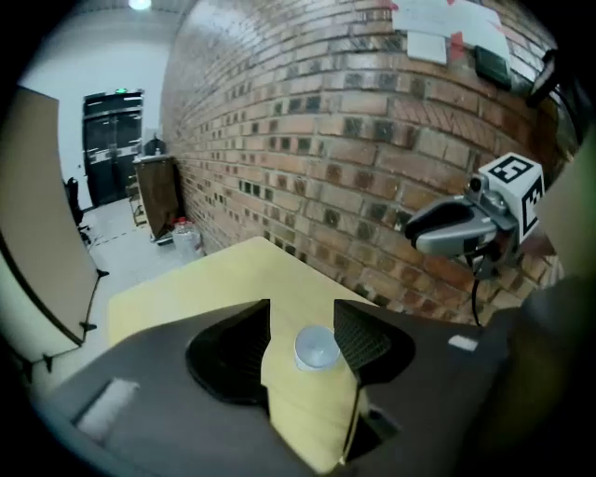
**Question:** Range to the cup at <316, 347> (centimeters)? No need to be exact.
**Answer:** 20 cm

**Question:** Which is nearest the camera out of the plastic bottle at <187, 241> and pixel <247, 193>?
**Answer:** Pixel <247, 193>

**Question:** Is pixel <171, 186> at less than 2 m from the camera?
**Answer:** Yes

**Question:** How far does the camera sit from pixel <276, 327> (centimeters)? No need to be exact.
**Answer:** 29 cm

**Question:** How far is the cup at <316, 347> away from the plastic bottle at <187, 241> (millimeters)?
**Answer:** 1427 mm

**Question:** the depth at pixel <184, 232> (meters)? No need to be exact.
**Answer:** 1.10 m

